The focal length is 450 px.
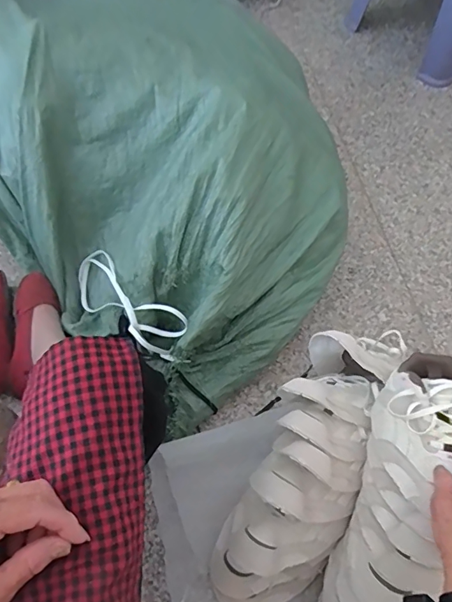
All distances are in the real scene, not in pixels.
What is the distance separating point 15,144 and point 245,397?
538mm

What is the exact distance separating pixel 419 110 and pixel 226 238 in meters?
0.820

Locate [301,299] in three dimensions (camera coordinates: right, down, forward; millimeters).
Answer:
(128, 2, 774)

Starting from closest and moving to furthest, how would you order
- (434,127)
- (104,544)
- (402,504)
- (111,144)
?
1. (104,544)
2. (402,504)
3. (111,144)
4. (434,127)

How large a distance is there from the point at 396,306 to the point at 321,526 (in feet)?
1.595

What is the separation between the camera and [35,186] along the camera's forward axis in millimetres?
736

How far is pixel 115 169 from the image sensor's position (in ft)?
2.500

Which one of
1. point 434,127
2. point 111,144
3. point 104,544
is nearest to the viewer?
point 104,544

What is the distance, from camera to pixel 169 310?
2.396 feet

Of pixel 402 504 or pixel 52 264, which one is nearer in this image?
pixel 402 504

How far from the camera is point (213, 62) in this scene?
721 millimetres

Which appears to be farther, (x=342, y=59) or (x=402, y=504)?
(x=342, y=59)

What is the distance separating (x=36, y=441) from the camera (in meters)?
0.349

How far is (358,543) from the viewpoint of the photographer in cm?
53.9

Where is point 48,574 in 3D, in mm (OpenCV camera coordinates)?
(-132, 204, 310)

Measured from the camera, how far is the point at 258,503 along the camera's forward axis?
23.64 inches

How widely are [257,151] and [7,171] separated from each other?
0.386 metres

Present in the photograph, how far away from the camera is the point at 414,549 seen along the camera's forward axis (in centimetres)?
46.9

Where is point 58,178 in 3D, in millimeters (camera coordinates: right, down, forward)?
(-263, -188, 746)

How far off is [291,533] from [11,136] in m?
0.705

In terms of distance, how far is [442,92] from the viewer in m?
1.250

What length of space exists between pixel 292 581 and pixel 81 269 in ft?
2.010
